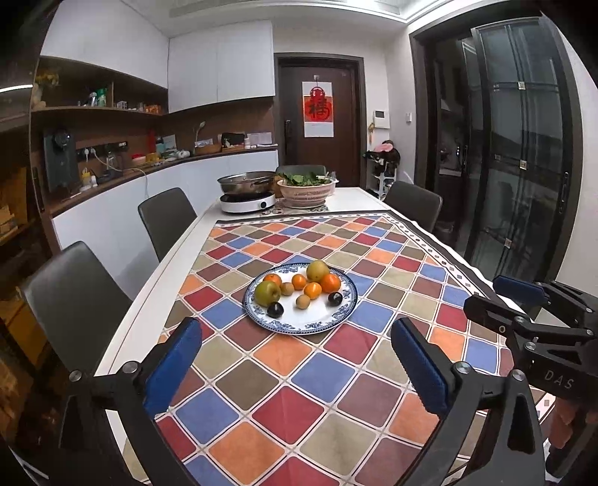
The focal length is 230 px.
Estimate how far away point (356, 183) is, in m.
2.470
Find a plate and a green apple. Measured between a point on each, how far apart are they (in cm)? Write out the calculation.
Plate: pixel (314, 319), depth ≈ 38.4 cm
Green apple: pixel (266, 294), depth ≈ 40.0 cm
Offset across the image ≈ 9.3 cm
Depth offset = 40.0 − 38.4 = 1.6 cm
Straight-line distance = √(offset across the image² + depth offset²) = √(9.3² + 1.6²) = 9.4 cm
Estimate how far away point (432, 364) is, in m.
0.069
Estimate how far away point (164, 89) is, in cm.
142.9
